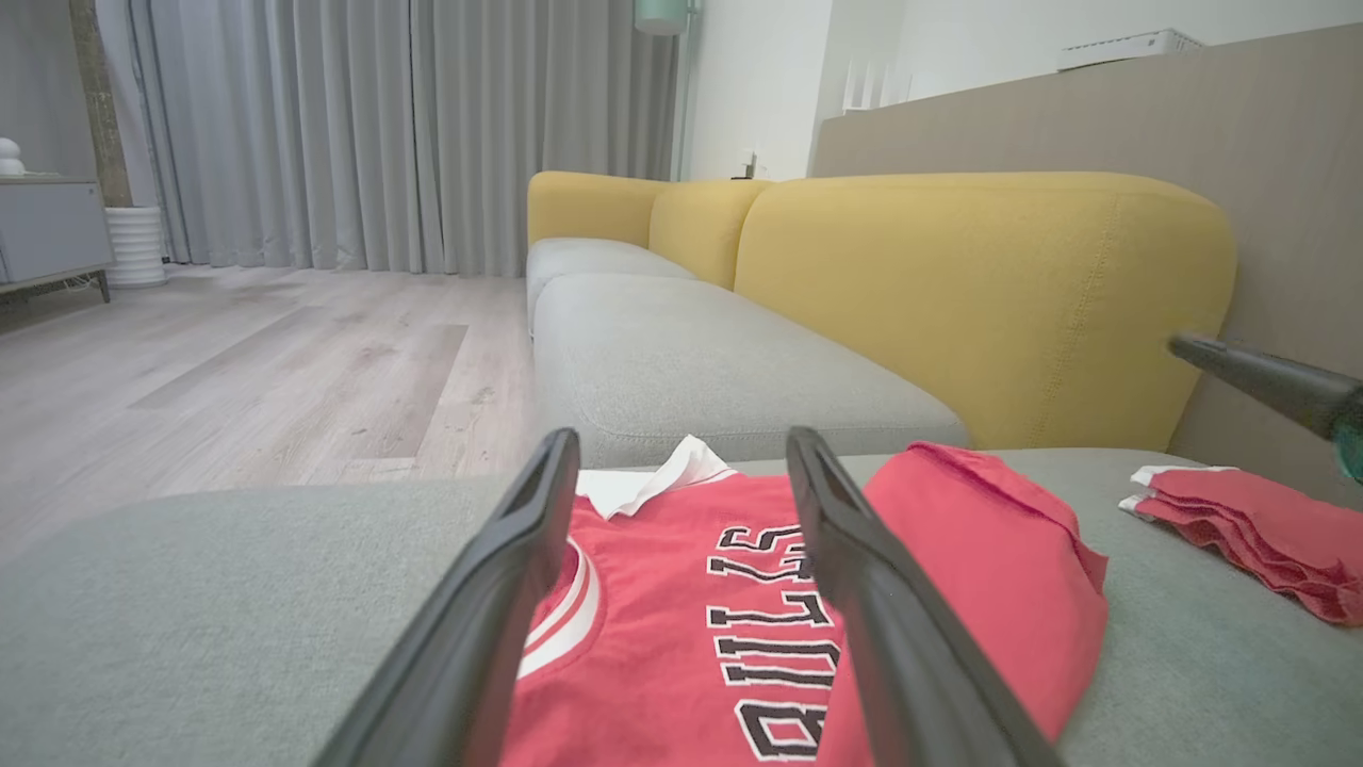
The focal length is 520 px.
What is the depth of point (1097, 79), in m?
0.883
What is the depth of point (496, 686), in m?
0.064
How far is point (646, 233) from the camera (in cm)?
267.7
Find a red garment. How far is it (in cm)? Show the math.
Position in the image: (986, 528)
Edge pixels: (923, 443), (1094, 669)
Size in the image = √((1094 − 923)² + (669 − 443)²) = 283 px
Actual size ≈ 17.2 cm
Distance from the camera = focal length × actual size ÷ size in the image = 520 × 17.2 ÷ 283 = 31.6 cm
